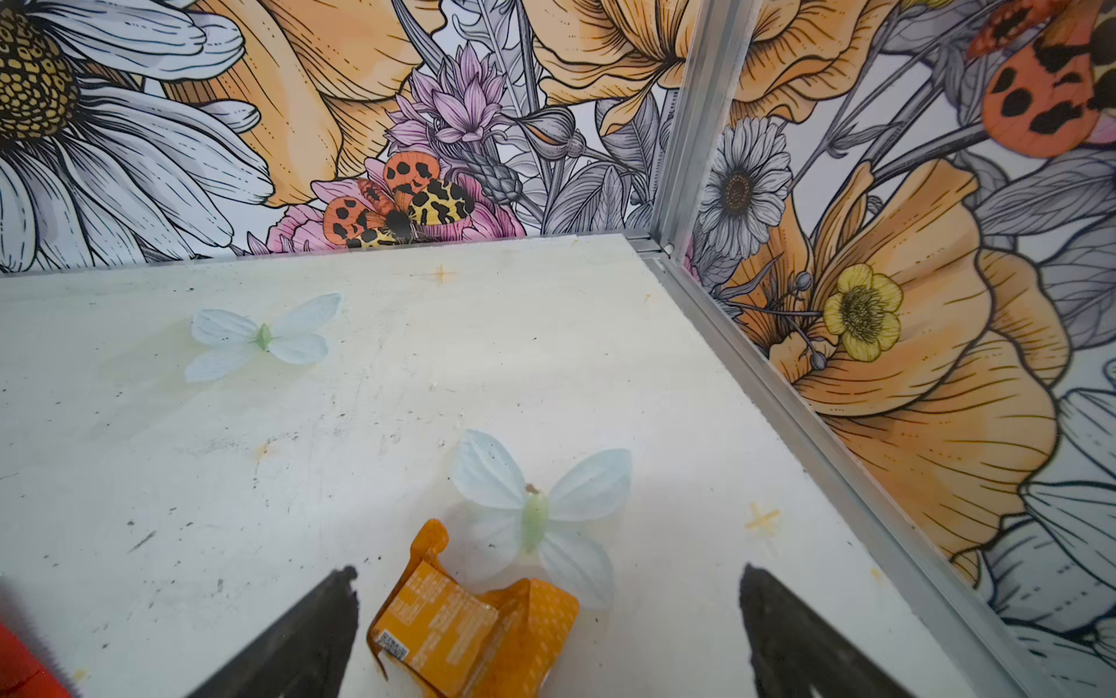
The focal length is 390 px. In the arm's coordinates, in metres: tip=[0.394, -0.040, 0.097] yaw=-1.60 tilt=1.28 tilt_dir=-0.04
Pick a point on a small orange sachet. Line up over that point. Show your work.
Small orange sachet: pixel (474, 645)
Where the gripper would land: (534, 669)
Error right in the image: about -0.023 m
Error up in the image: about 0.008 m
Image right, in the arm's axes = (cos(yaw), sin(yaw)) = (cos(-1.60), sin(-1.60)) = (-0.029, -1.000)
Image up, in the arm's axes = (-sin(yaw), cos(yaw)) = (1.000, -0.029)
Move = error right * image right + error up * image up = -0.023 * (-0.029, -1.000) + 0.008 * (1.000, -0.029) = (0.009, 0.023) m
New position = tip + move = (0.394, -0.040) + (0.009, 0.023) = (0.403, -0.017) m
Distance to move = sqrt(0.009^2 + 0.023^2) = 0.025 m
Lined up before the move (within 0.02 m)? 0.025 >= 0.02, so no
